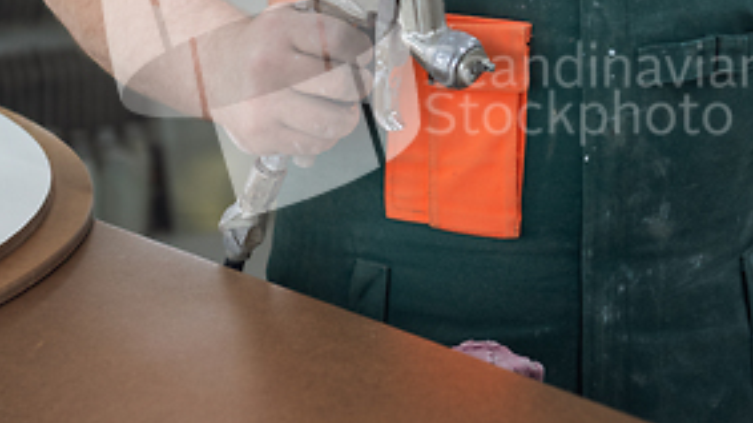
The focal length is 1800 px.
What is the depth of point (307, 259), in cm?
128.5
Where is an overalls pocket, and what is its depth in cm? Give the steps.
Location: (469, 144)
Edges: (440, 227), (506, 22)
Apparent span = sqrt((506 - 440)**2 + (227 - 22)**2) = 215 px
Actual span ~ 14.6 cm
Depth = focal length * actual span / apparent span = 1800 * 14.6 / 215 = 122.2 cm
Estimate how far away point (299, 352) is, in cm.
105.2
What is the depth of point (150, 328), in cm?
107.5
